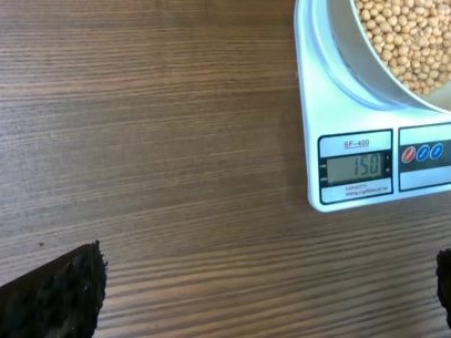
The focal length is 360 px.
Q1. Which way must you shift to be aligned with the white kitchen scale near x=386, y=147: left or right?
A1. right

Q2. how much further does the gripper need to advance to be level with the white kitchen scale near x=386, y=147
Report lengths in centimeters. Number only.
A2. 19.0

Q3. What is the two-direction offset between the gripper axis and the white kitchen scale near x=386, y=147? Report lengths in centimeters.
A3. right: 8.7, then down: 6.3

